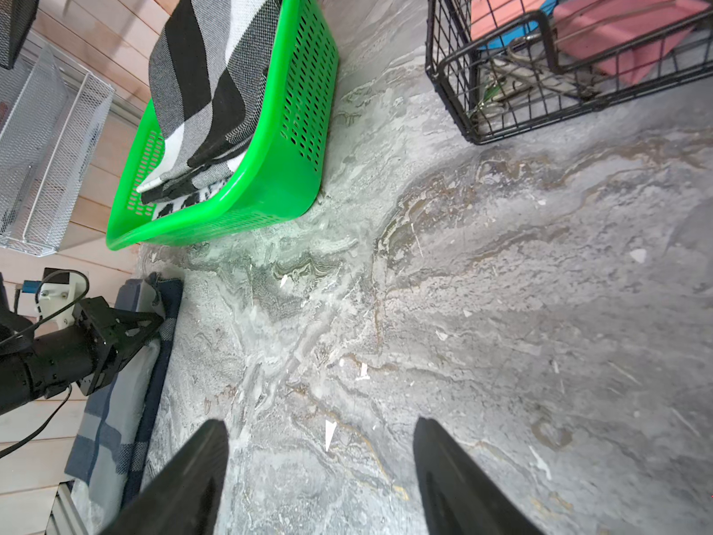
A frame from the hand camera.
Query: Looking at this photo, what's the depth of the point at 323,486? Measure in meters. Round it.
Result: Depth: 0.21 meters.
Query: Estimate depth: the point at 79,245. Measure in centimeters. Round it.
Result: About 54 centimeters from the camera.
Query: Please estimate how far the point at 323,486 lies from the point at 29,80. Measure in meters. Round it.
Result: Around 0.73 meters, point to point.
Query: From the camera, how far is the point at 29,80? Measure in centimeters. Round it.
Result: I'd say 45 centimeters.
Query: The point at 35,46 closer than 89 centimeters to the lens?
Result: Yes
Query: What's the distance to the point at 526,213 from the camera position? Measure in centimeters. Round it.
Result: Roughly 18 centimeters from the viewpoint.
